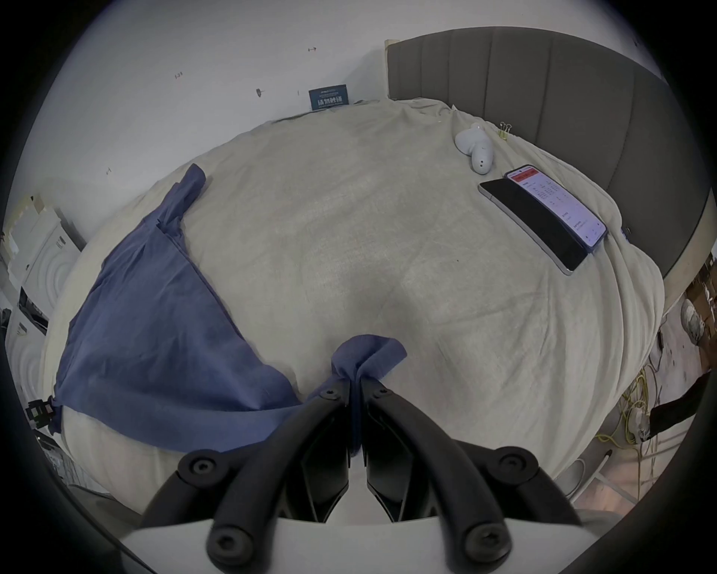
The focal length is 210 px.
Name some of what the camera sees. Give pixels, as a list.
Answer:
- shirt (154,329)
- phone (554,207)
- grey headboard (562,97)

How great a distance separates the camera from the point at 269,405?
0.117 meters

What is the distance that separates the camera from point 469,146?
0.860 feet

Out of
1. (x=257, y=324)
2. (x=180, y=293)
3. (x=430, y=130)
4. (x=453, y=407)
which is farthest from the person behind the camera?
(x=430, y=130)

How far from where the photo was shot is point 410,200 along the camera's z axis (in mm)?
210

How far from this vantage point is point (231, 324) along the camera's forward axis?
0.504 feet

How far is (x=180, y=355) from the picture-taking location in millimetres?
141

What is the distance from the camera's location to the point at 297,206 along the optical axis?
0.733 feet

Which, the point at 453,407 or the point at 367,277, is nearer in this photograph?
the point at 453,407

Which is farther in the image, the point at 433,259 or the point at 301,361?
the point at 433,259

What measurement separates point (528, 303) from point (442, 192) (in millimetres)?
151

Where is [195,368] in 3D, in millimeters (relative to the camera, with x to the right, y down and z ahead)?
(-136, 67, 135)

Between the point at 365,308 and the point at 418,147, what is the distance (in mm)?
285

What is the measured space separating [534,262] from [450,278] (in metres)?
0.095

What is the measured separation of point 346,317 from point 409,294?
0.159 feet

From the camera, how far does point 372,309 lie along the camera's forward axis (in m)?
0.149

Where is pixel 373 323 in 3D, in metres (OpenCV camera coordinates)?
(0.010, 0.024, 0.143)

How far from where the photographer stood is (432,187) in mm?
220
